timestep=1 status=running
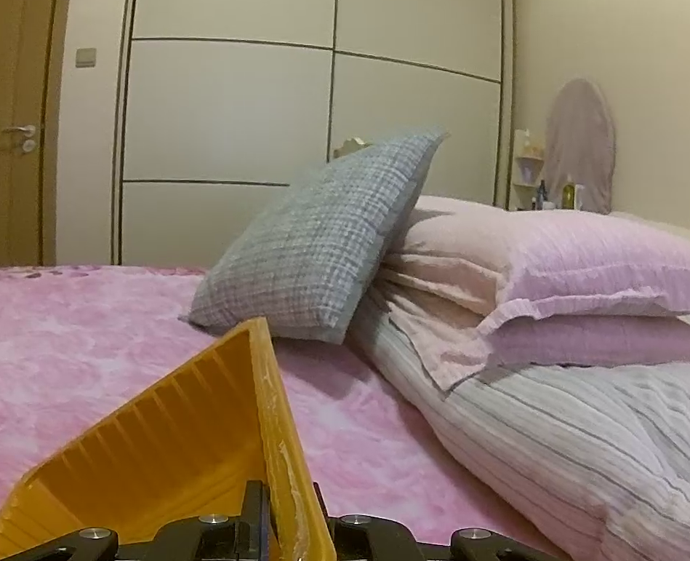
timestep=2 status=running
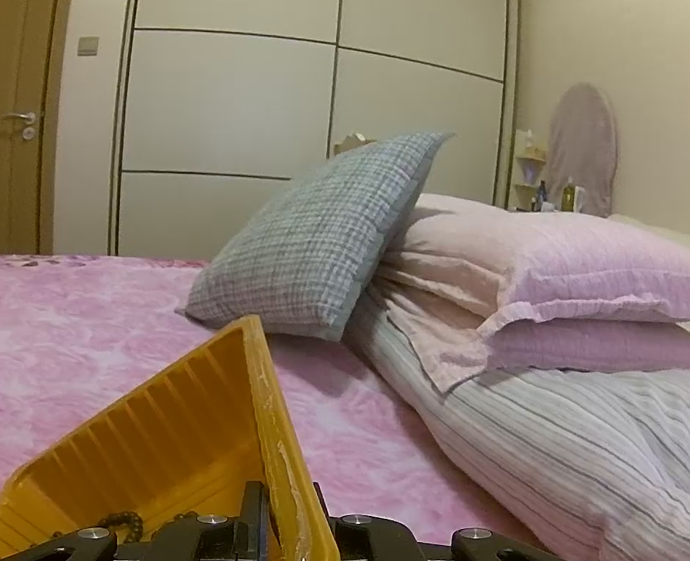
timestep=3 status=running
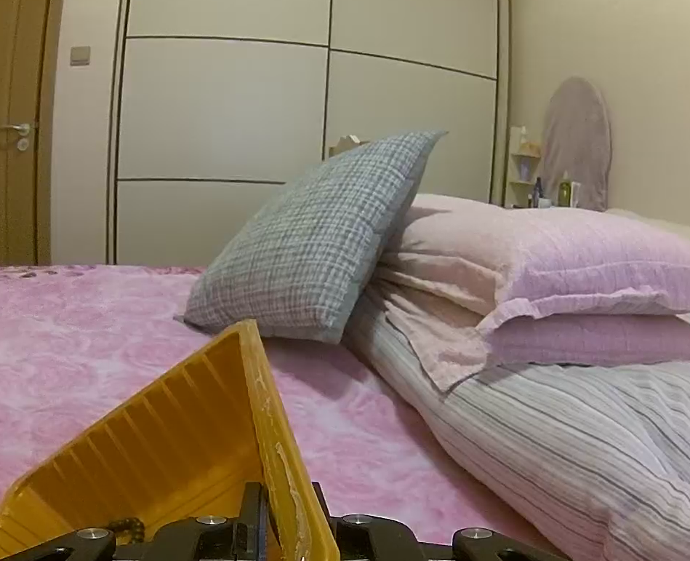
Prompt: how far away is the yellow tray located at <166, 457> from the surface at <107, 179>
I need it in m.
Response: 2.04

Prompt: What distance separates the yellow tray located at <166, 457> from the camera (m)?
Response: 0.30

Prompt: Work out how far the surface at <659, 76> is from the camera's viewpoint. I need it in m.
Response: 1.57

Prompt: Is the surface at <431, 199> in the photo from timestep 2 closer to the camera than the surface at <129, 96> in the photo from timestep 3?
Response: yep

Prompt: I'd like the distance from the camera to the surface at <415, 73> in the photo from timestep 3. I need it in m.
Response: 2.37

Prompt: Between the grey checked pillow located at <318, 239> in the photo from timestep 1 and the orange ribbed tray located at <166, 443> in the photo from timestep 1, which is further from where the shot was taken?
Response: grey checked pillow

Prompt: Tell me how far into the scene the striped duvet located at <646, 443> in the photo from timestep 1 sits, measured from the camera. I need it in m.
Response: 0.32

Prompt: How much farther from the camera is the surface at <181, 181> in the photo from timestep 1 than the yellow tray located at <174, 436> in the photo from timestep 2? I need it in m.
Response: 1.87

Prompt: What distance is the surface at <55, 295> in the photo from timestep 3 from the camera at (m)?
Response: 1.00

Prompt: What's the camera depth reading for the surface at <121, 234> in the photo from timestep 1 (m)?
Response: 2.14

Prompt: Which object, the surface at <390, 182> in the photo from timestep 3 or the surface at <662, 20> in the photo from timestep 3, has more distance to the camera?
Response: surface at <662, 20> in the photo from timestep 3

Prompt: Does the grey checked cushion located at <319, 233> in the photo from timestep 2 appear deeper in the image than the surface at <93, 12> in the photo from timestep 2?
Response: nope

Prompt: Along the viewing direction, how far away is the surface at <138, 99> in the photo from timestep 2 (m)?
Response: 2.06

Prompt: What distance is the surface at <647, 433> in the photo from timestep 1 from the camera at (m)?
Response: 0.34

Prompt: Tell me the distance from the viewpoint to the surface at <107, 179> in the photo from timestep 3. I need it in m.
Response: 2.07

